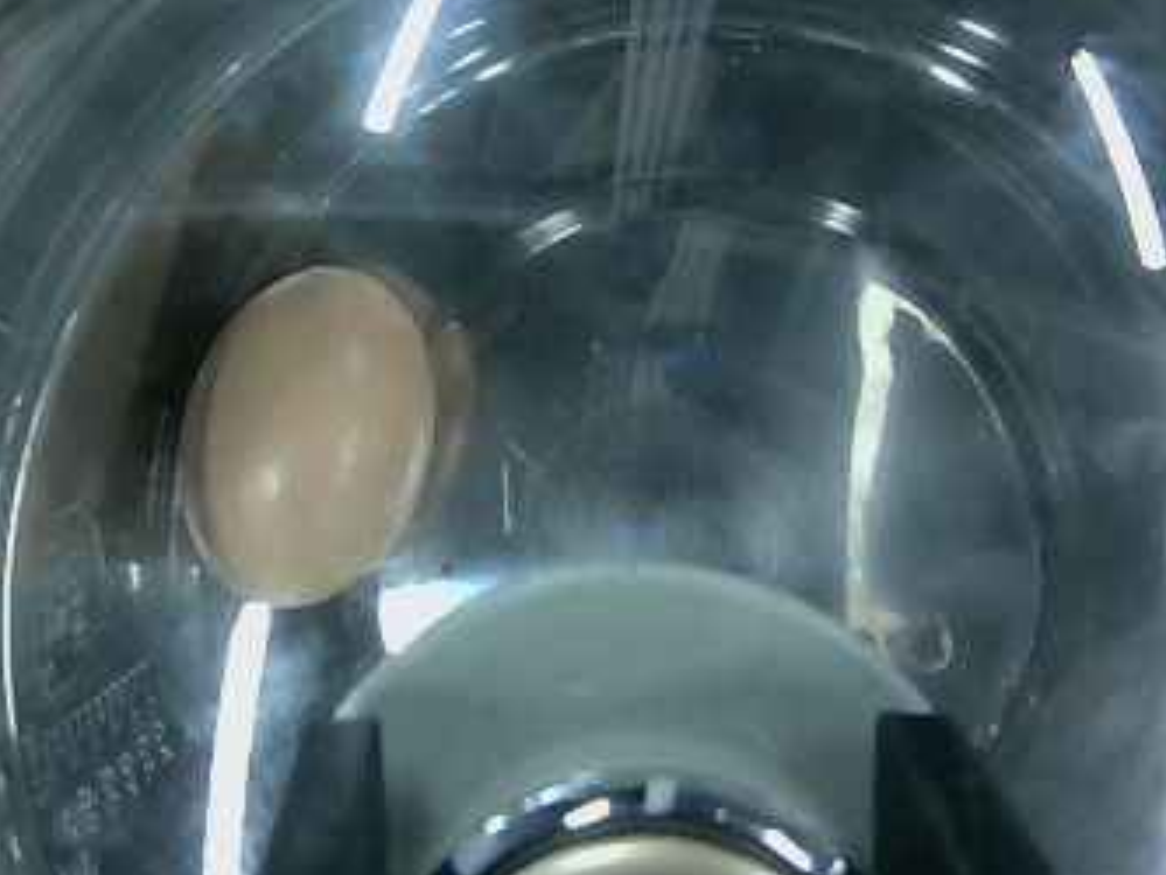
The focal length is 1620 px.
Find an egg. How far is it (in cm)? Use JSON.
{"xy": [313, 435], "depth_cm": 26.4}
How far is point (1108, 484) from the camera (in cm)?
27.1
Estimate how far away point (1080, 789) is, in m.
0.269
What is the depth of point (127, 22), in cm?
20.5
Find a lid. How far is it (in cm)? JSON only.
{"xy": [950, 435], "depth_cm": 28.2}
